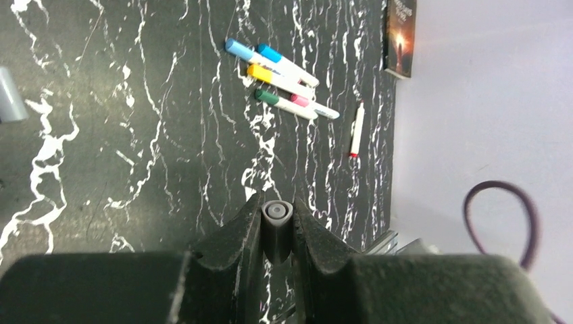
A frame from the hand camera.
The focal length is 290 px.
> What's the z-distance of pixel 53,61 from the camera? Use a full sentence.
Looking through the camera, pixel 53,61 is about 187 mm away.
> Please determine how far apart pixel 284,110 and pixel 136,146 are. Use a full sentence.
The straight-line distance between pixel 284,110 and pixel 136,146 is 198 mm.
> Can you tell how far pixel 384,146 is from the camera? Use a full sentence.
Relative to the camera, pixel 384,146 sits at a depth of 691 mm.
